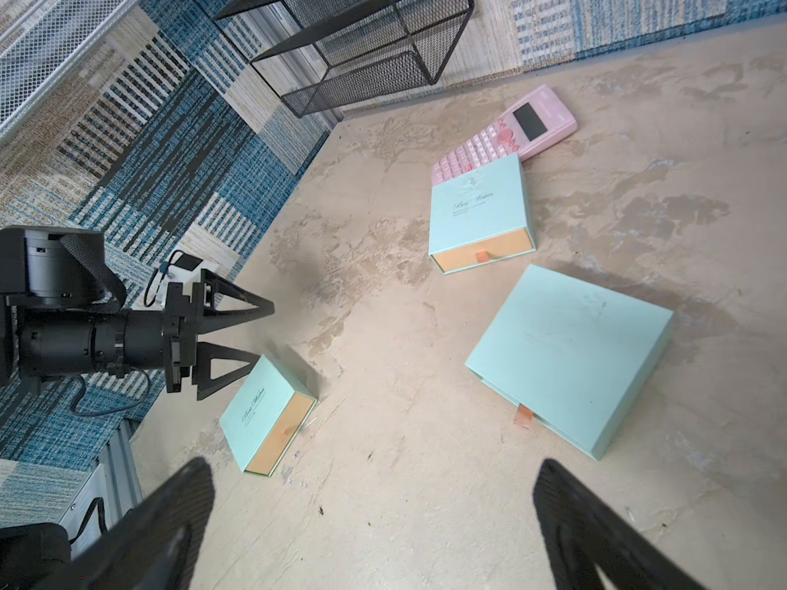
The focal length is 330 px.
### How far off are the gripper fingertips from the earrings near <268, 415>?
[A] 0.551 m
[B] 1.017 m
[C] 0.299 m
C

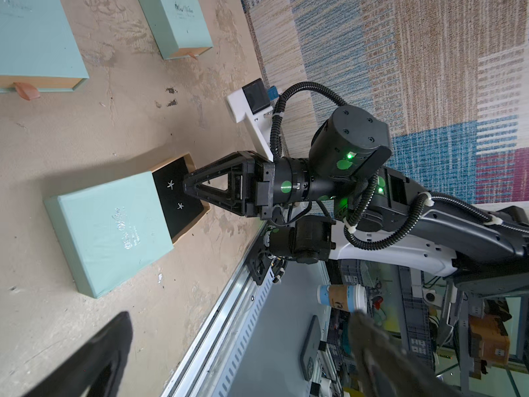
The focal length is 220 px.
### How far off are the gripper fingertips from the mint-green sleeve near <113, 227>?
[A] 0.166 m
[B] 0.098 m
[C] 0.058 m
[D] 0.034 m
A

